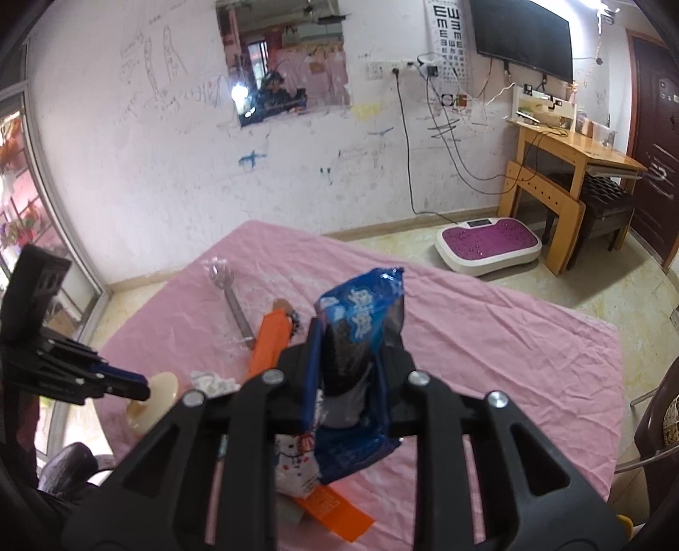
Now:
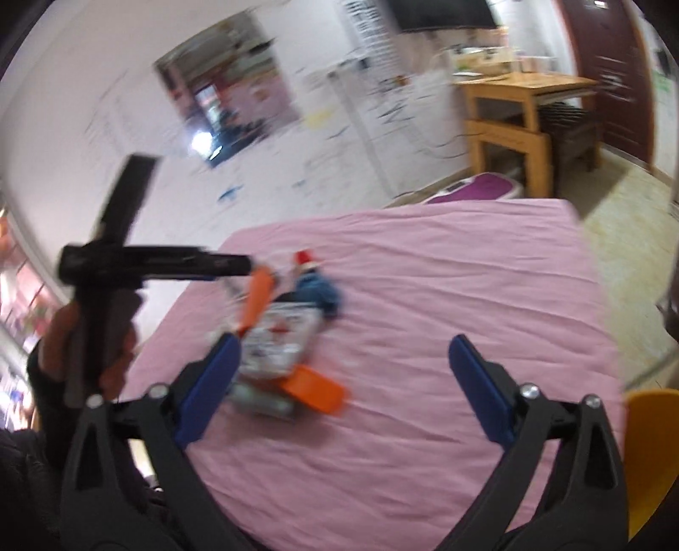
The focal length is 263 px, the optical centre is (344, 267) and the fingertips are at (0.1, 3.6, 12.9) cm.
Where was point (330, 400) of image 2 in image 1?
[354, 528]
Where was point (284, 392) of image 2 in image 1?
[298, 502]
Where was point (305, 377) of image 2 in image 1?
[328, 497]
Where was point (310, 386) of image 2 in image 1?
[333, 509]
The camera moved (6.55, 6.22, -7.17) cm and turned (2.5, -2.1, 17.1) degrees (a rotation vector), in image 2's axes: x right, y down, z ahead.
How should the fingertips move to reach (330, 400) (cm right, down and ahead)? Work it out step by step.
In image 1: (354, 528)
Lens distortion: too large to triangulate
Depth by eye ≈ 16.0 cm
Right of the camera ≈ -0.9 cm
Down from the camera ≈ 9.0 cm
Offset = (right, down, depth) - fingertips = (-0.9, 9.0, 16.0) - (0.1, 3.6, 12.9) = (-1.0, 5.4, 3.1) cm
Between the fingers? no
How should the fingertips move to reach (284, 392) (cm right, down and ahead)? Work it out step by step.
In image 1: (298, 502)
Lens distortion: too large to triangulate
Depth by eye ≈ 17.8 cm
Right of the camera ≈ -4.5 cm
Down from the camera ≈ 9.5 cm
Offset = (right, down, depth) - fingertips = (-4.5, 9.5, 17.8) - (0.1, 3.6, 12.9) = (-4.6, 5.9, 4.9) cm
Between the fingers? no
